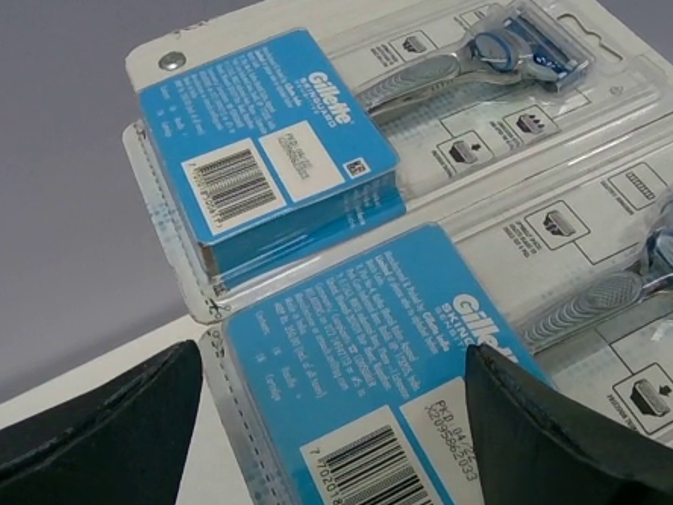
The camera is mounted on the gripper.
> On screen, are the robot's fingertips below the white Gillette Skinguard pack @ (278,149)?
Yes.
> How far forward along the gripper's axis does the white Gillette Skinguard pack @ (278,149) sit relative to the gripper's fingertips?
Counting only the direction the gripper points, the white Gillette Skinguard pack @ (278,149) is ahead of the jaw tips by 77 mm.
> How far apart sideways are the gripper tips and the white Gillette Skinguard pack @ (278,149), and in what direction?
I need to move sideways to line up with the white Gillette Skinguard pack @ (278,149), and the move is 21 mm to the left.
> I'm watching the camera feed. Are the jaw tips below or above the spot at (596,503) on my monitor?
The jaw tips appear above the spot at (596,503) in the picture.
